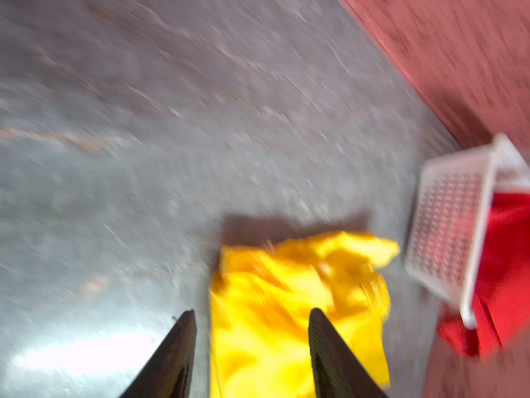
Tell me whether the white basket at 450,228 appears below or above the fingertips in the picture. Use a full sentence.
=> The white basket at 450,228 appears above the fingertips in the picture.
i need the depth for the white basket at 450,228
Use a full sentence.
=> From where the picture was taken, the white basket at 450,228 is about 0.362 m away.
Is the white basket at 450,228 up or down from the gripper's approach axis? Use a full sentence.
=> To aim directly at the white basket at 450,228, the end effector must shift, in its own frame, down.
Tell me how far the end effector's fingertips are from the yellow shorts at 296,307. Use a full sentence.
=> The Euclidean distance from the gripper fingertips to the yellow shorts at 296,307 is 0.142 m.
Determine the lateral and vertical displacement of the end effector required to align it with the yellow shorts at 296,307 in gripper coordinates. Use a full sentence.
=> In gripper coordinates, pointing the fingers straight at the yellow shorts at 296,307 calls for a shift of 0.044 m to the right and 0.103 m down.
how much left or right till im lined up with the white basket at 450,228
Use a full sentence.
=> Centering the tool tip on the white basket at 450,228 calls for a sideways translation of 0.313 m to the right.
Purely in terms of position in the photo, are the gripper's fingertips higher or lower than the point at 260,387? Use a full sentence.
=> The gripper's fingertips are higher in the photo.
